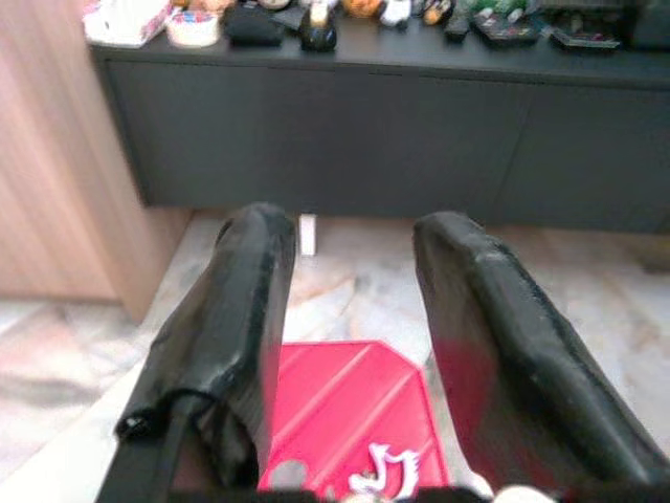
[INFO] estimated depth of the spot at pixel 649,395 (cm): 85.0
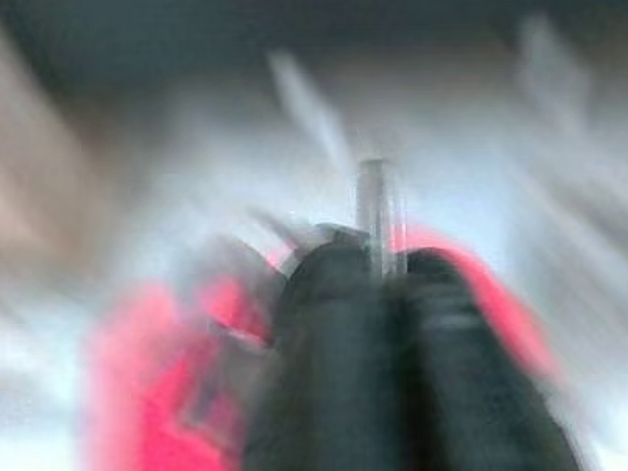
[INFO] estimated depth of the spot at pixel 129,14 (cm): 83.9
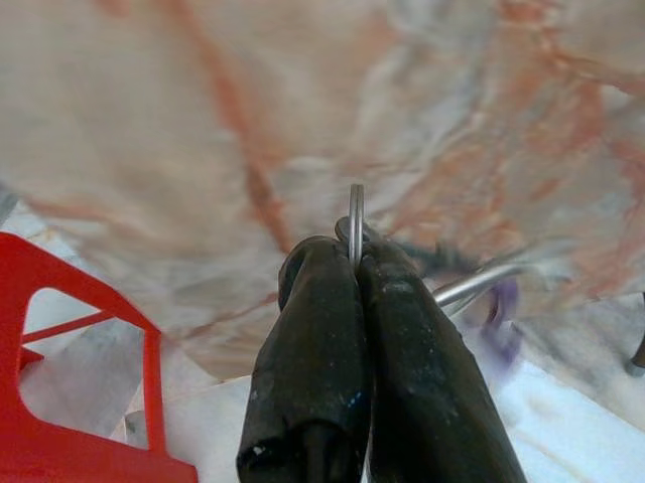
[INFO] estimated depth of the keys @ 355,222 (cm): 9.6
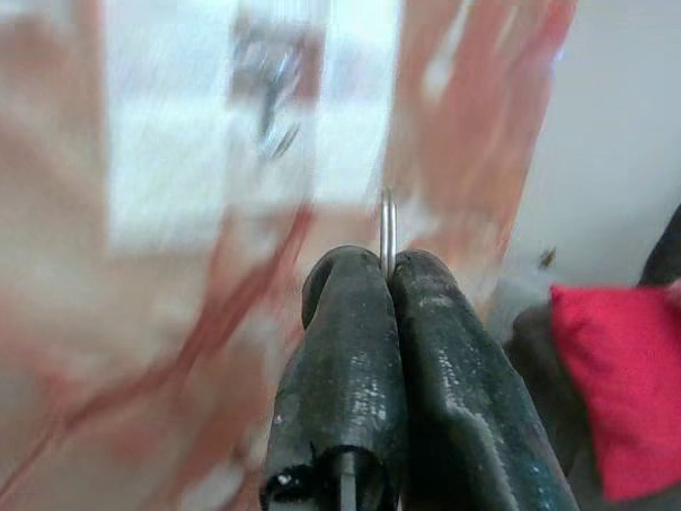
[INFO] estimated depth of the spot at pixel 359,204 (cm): 17.8
